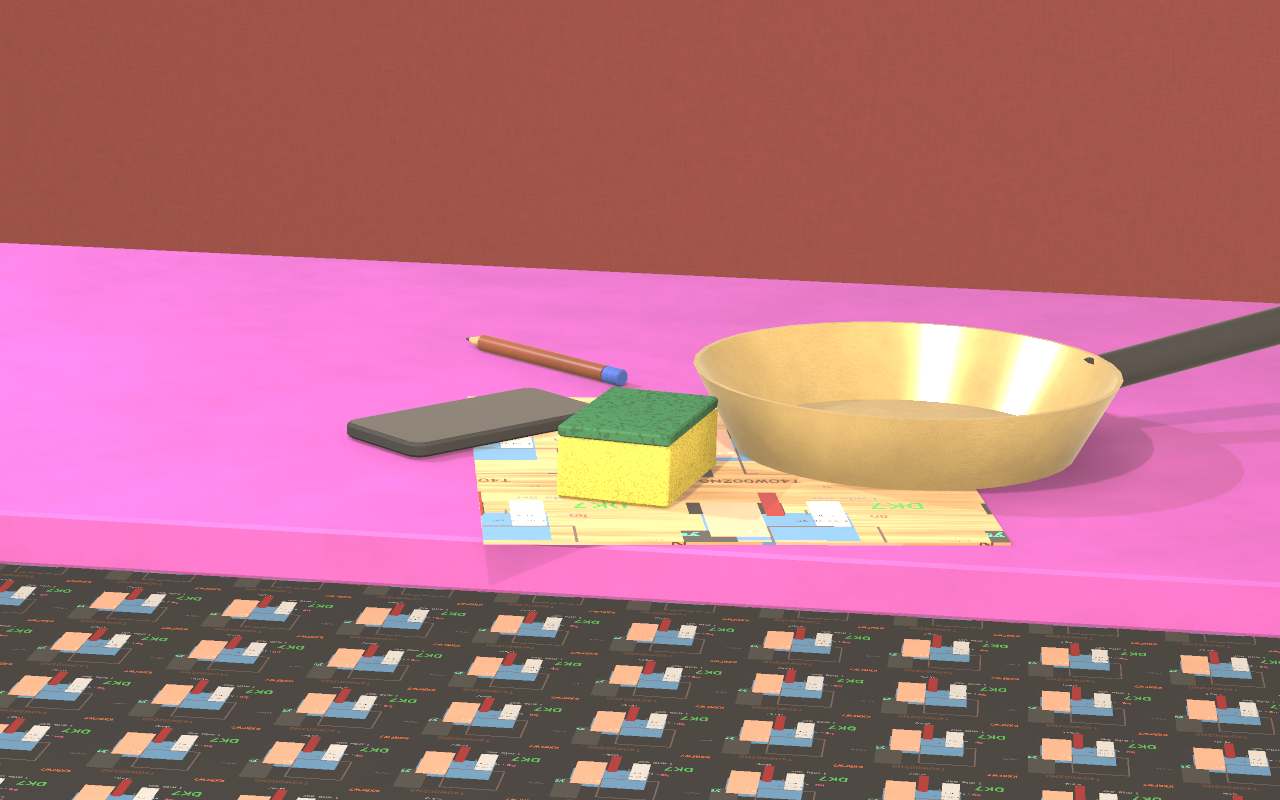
<question>Is the sponge at pixel column 637, row 447 at a shallower depth than the pen at pixel column 550, row 360?</question>
<answer>yes</answer>
<question>What distance is the phone at pixel column 466, row 422 from the camera at? Answer in a sentence.</question>
<answer>The z-distance from the camera to the phone at pixel column 466, row 422 is 1.85 m.</answer>
<question>Of the pan at pixel column 936, row 389 and the point at column 1227, row 226, is the latter farther from the camera?</question>
<answer>yes</answer>
